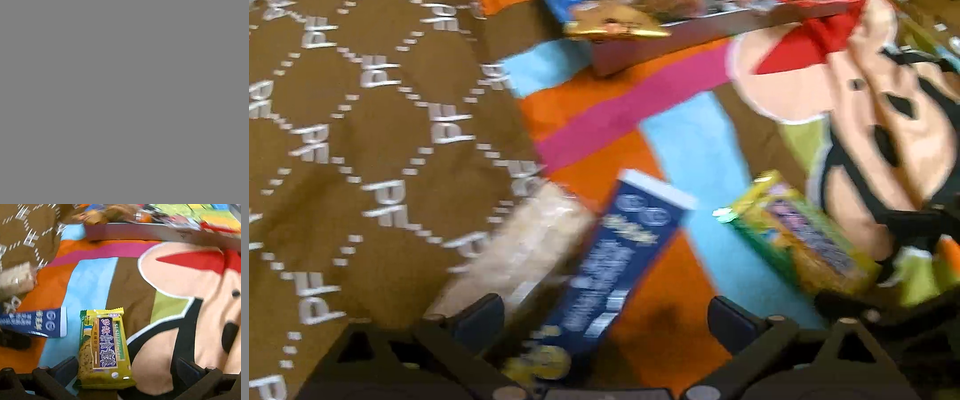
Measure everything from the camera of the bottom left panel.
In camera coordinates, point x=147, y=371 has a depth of 159 mm.
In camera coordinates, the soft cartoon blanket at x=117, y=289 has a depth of 224 mm.
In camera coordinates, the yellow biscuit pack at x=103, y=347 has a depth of 153 mm.
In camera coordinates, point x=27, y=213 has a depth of 280 mm.
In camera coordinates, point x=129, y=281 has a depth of 228 mm.
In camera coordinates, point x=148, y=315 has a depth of 211 mm.
